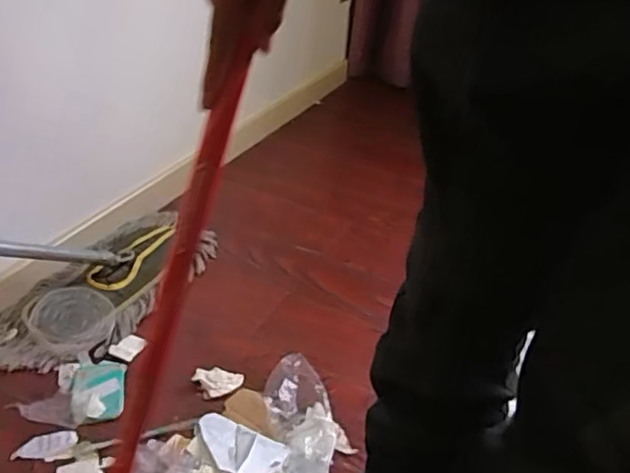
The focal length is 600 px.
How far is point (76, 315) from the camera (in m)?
1.010
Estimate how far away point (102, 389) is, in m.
0.913
